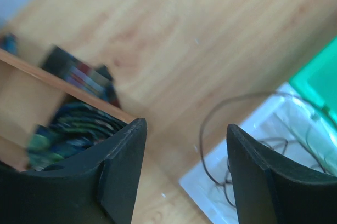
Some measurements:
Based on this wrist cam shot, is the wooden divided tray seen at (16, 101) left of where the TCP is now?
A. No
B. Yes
B
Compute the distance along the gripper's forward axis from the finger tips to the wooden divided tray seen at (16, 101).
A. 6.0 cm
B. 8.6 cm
B
